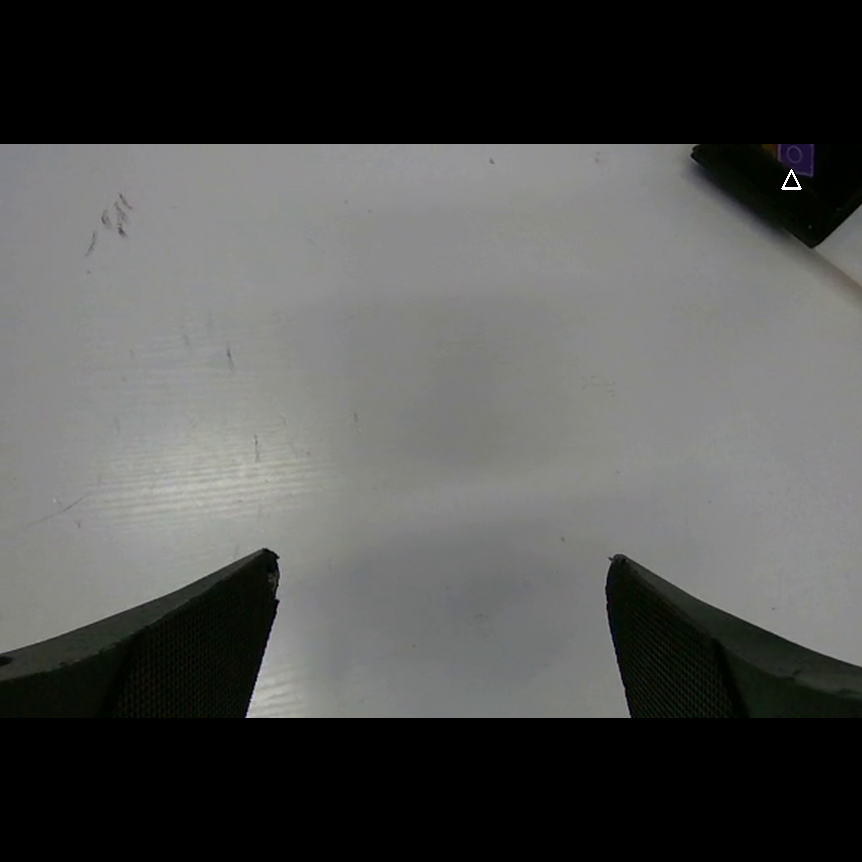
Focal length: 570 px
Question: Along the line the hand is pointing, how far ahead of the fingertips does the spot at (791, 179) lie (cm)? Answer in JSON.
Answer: {"value_cm": 35}

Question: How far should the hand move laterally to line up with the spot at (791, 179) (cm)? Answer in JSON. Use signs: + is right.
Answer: {"right_cm": 24}

